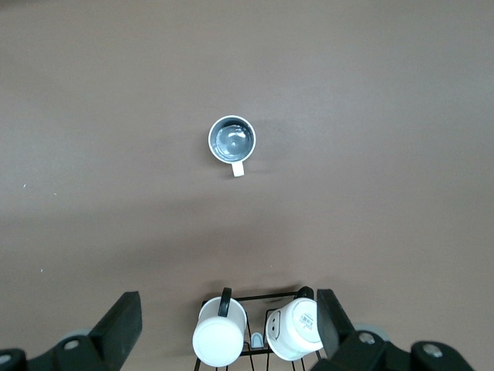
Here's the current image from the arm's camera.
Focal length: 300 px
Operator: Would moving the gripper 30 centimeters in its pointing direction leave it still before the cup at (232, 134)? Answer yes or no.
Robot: Yes.
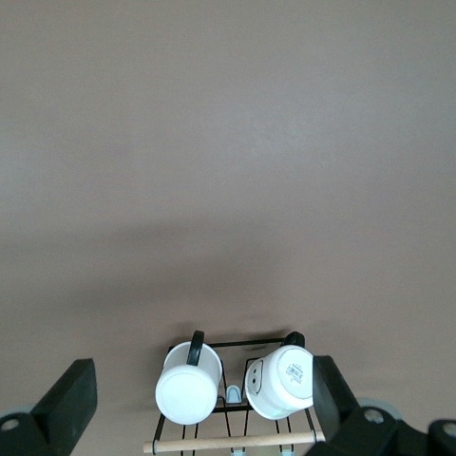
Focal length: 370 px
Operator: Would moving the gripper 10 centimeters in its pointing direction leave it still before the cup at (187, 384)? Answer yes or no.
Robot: Yes.
